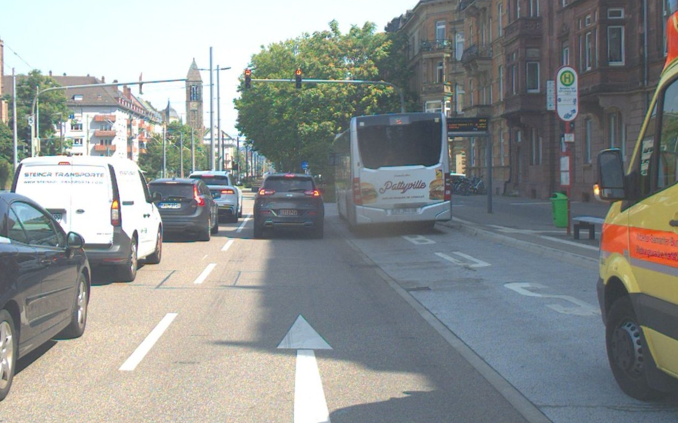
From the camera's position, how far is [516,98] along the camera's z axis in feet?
150

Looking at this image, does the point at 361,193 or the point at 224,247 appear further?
the point at 361,193

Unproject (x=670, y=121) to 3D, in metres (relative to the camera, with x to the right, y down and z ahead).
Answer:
(2.04, -0.53, 5.60)

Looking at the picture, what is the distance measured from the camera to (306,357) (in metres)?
7.72

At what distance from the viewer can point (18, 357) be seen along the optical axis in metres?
6.16

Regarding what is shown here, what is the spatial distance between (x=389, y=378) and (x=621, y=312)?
1831mm

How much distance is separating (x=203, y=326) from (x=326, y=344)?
4.92 ft

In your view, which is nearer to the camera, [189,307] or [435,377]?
[435,377]

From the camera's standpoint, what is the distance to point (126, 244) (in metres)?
12.5

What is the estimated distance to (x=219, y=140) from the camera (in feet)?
231

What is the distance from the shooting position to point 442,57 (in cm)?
7680

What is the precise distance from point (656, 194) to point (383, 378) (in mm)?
2528

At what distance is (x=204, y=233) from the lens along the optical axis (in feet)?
69.7

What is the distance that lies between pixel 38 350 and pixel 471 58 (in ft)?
170

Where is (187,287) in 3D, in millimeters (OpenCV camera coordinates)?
(-2127, 1015, 12321)

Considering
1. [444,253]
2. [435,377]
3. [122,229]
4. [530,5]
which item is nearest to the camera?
[435,377]

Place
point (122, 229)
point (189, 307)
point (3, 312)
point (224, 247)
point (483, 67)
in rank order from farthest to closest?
point (483, 67)
point (224, 247)
point (122, 229)
point (189, 307)
point (3, 312)

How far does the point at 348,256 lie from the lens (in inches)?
708

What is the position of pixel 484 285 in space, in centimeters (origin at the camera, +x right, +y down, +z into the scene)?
(201, 98, 1253)

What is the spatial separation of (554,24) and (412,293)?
1334 inches

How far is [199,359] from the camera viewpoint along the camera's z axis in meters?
7.58

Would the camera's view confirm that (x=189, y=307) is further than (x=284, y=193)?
No

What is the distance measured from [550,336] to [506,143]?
147 feet
